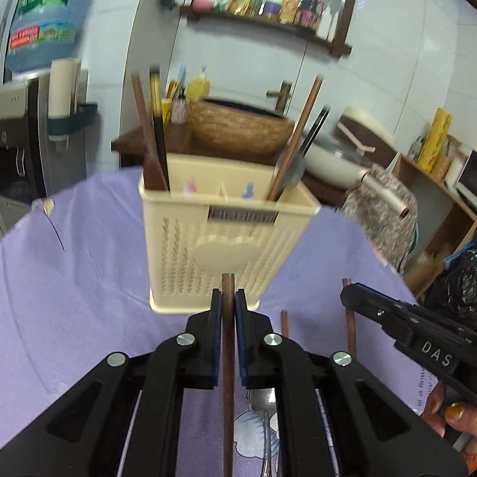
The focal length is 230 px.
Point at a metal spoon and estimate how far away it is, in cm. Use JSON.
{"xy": [262, 400], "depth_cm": 17.0}
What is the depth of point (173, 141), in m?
0.691
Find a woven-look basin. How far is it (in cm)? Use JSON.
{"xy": [234, 126], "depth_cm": 59.9}
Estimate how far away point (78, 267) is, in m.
0.249
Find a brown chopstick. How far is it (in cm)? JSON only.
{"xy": [295, 139], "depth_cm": 18.6}
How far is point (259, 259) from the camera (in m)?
0.203
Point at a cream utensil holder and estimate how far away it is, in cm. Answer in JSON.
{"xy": [203, 234], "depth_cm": 17.0}
